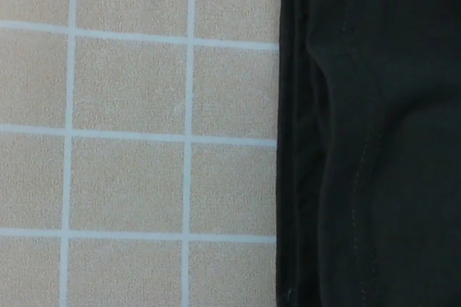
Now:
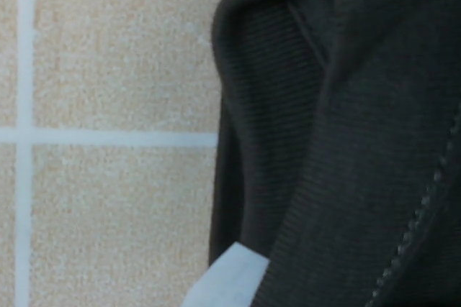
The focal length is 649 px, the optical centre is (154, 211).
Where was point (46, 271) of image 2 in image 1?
[197, 202]
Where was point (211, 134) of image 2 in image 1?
[272, 139]
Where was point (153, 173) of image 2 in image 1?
[245, 157]
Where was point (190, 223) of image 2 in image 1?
[265, 182]
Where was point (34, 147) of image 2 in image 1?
[192, 144]
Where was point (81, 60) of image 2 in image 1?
[212, 106]
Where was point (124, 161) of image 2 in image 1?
[232, 151]
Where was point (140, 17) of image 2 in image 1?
[236, 88]
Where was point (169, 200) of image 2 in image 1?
[254, 170]
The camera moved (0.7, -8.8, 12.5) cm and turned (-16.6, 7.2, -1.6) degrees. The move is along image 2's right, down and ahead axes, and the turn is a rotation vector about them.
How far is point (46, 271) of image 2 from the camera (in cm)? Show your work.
In image 1: (197, 202)
Lens distortion: small
Without the rotation = (197, 202) rotated by (16.6, -7.2, 1.6) degrees = (118, 8)
Shift in y = 8 - 271 = -263 px
Pixels from centre = 8 - 211 = -203 px
Depth = (focal length * move down - pixels from centre * move ahead) / shift = (649 * (-8.8) - (-203) * 12.5) / (-263) = (-5711.2 - (-2537.5)) / (-263) = -3173.7 / (-263) = 12.1 cm
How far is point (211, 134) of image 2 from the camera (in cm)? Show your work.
In image 1: (272, 139)
Lens distortion: small
Without the rotation = (272, 139) rotated by (16.6, -7.2, 1.6) degrees = (199, -58)
Shift in y = -58 - 134 = -192 px
Pixels from centre = -58 - 211 = -269 px
Depth = (focal length * move down - pixels from centre * move ahead) / shift = (649 * (-8.8) - (-269) * 12.5) / (-192) = (-5711.2 - (-3362.5)) / (-192) = -2348.7 / (-192) = 12.2 cm
